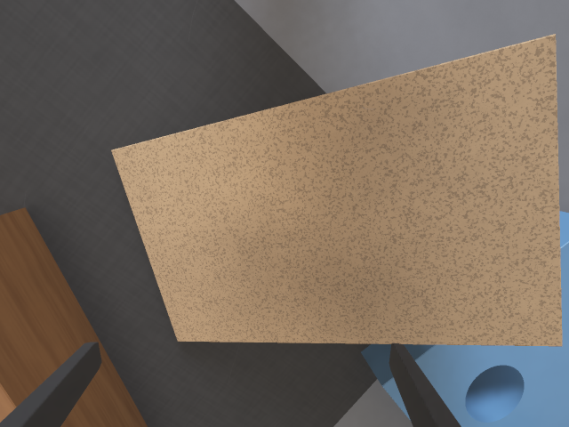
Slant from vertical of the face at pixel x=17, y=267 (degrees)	0
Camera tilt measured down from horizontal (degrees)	75
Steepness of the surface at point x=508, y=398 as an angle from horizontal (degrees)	90
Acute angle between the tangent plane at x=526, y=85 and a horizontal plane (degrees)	28
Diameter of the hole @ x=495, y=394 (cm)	5.0
